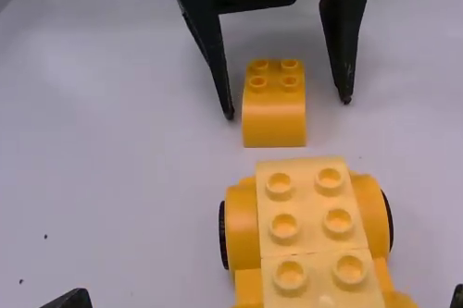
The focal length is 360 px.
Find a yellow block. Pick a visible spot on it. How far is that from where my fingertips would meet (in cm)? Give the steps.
Where the fingertips would meet: pixel (272, 307), depth ~ 9.5 cm
Yellow block: pixel (273, 101), depth ~ 18.0 cm
Ahead = object depth - fingertip depth = 18.0 - 9.5 = 8.5 cm
Right of the fingertips ~ 0.1 cm
Down from the fingertips ~ -7.1 cm
Straight-line distance = sqrt(ahead**2 + right**2 + down**2) = sqrt(8.5**2 + 0.1**2 + (-7.1)**2) = 11.1 cm
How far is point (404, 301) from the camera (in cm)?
10.3
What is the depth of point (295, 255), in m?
0.105
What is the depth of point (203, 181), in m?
0.175
